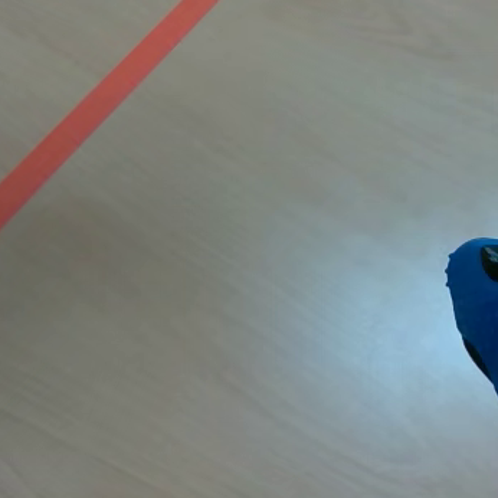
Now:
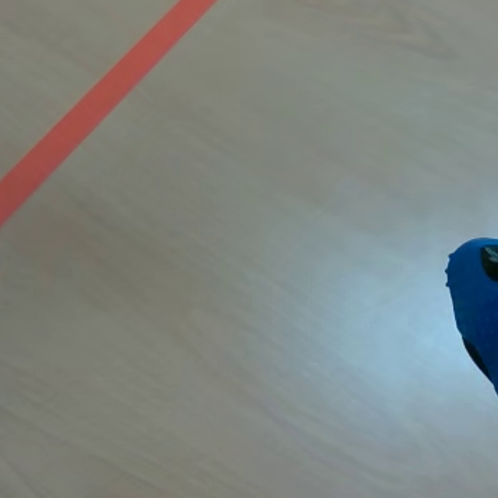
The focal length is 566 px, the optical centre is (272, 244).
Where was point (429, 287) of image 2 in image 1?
[429, 287]
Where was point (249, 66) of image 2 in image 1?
[250, 68]
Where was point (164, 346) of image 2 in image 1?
[165, 347]
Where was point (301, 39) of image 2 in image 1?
[301, 41]
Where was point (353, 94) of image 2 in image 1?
[353, 96]
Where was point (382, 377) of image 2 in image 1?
[382, 379]
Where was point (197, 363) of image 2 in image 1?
[198, 364]
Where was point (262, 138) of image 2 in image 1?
[263, 140]
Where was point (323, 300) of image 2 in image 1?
[323, 301]
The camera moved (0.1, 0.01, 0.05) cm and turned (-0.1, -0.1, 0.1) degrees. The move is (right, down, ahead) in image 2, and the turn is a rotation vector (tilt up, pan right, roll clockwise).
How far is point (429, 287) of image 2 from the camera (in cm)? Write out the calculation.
In image 1: (429, 287)
Lens distortion: small
Without the rotation = (429, 287) rotated by (0.1, 0.1, -0.1) degrees = (430, 286)
Shift in x = 430 - 429 = 1 px, too small to triangulate
Depth ~ 30.8 cm
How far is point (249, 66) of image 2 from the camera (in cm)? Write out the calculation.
In image 1: (250, 68)
Lens distortion: small
Without the rotation = (250, 68) rotated by (0.1, 0.1, -0.1) degrees = (251, 67)
Shift in x = 251 - 249 = 2 px, too small to triangulate
Depth ~ 36.0 cm
